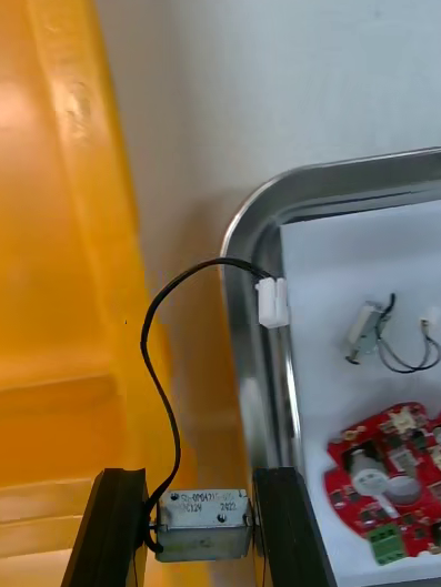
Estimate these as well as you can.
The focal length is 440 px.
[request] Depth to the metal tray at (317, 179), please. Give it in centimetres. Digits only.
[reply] 16
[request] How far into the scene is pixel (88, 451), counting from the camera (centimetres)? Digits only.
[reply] 16
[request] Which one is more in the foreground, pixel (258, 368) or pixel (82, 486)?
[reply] pixel (82, 486)
